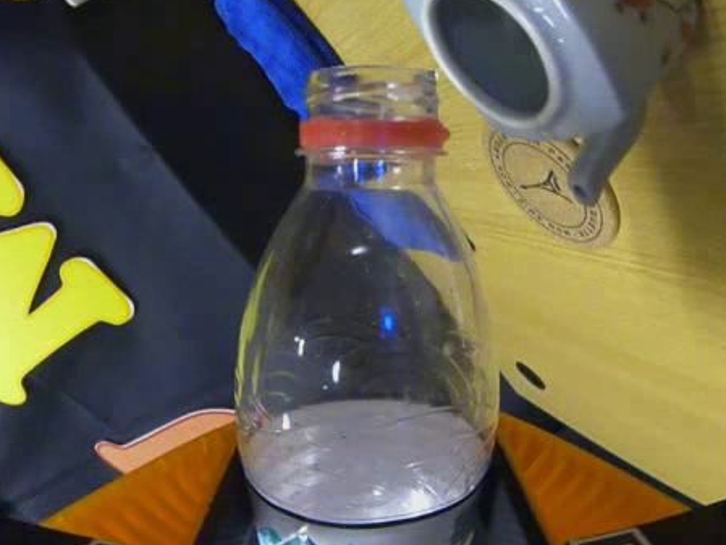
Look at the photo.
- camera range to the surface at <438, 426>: 9.8 cm
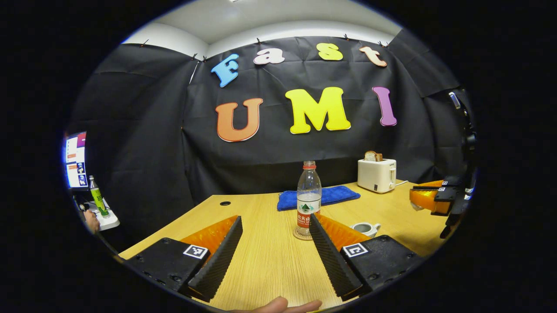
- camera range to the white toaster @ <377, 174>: 49.0 cm
